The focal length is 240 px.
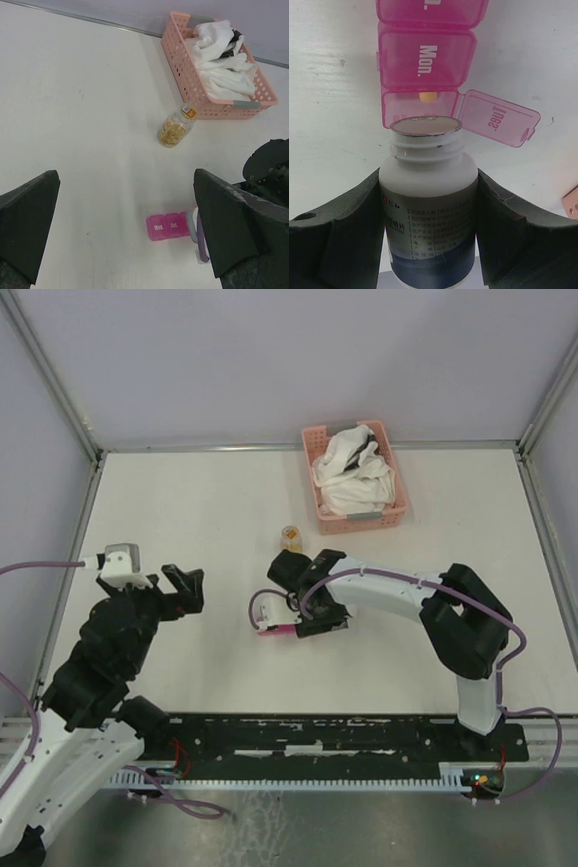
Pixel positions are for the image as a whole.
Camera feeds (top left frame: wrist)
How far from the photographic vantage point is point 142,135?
0.483 meters

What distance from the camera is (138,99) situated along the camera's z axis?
0.527 metres

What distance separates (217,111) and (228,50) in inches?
5.96

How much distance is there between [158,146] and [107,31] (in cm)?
34.8

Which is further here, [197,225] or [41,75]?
[41,75]

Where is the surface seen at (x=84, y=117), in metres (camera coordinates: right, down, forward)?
(-0.118, -0.052, 0.453)

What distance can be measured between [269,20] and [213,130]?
1.382ft

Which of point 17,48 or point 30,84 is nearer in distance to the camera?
point 30,84

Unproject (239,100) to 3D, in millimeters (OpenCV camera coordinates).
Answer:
(222, -104, 564)

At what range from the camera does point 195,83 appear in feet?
1.720

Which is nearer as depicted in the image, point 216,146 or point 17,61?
point 17,61

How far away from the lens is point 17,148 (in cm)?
37.7

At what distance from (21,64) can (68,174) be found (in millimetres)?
256

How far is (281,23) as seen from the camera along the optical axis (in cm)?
72.7

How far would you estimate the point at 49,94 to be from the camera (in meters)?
0.448

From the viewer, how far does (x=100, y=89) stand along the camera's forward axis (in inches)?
19.78

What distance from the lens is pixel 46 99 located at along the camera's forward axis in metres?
0.442
